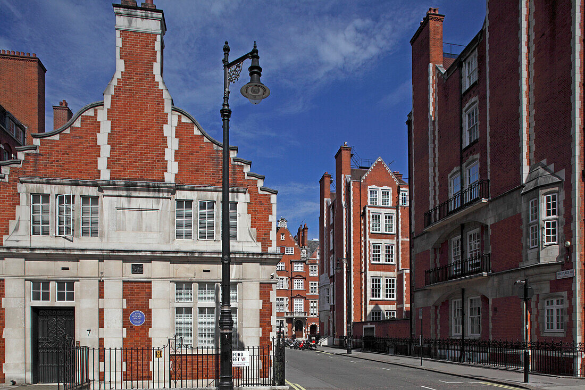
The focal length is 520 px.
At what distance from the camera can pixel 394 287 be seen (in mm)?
54188

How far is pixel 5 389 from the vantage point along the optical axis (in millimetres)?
14711

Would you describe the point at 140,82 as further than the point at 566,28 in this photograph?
No

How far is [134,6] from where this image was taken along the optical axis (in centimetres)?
1794

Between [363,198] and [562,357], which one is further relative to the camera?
[363,198]

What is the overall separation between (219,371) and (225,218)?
21.0 feet

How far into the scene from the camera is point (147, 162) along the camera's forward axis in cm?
1744

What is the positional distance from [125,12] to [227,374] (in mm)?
12642

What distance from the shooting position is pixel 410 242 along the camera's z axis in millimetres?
38062

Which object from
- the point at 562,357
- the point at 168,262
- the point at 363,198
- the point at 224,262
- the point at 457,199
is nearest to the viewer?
the point at 224,262

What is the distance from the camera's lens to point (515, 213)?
24.0 metres

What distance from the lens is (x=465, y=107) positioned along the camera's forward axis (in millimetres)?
30672

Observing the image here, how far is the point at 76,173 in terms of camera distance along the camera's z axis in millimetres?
16938

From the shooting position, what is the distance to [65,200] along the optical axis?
55.0ft

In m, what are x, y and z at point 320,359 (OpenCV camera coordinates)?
(1.82, 10.73, 33.78)

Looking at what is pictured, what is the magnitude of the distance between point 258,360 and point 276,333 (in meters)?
1.92

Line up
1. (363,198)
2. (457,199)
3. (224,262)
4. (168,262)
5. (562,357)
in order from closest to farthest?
(224,262)
(168,262)
(562,357)
(457,199)
(363,198)

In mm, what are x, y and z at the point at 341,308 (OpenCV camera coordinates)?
(5231, 12103, 55000)

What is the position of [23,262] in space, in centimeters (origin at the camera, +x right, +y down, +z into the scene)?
(-840, 211, 1612)

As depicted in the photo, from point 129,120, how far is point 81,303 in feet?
20.2

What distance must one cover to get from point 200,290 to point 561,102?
1636cm

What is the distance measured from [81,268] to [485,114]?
71.3ft

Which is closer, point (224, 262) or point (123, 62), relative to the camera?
point (224, 262)
